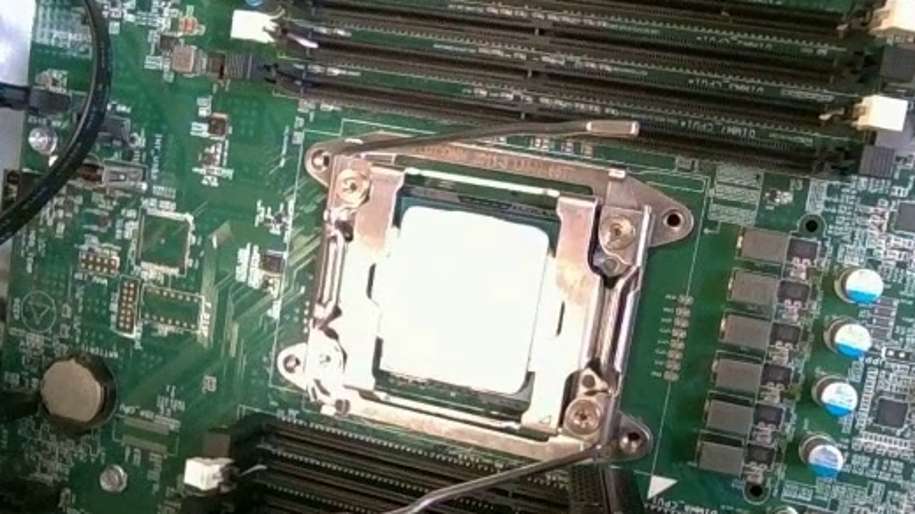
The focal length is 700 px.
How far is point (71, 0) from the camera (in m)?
0.196
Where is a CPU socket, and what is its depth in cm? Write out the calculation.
Location: (481, 271)
Opposite edges: (319, 269), (631, 323)
Size in pixels = sqrt((631 - 319)^2 + (323 - 269)^2) = 317 px
Actual size ≈ 8.2 cm
Distance from the camera = focal length * actual size / size in pixels = 700 * 8.2 / 317 = 18.1 cm
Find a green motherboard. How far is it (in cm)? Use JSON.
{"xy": [168, 268], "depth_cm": 19.6}
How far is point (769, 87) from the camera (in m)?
0.162
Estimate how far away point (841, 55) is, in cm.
15.8
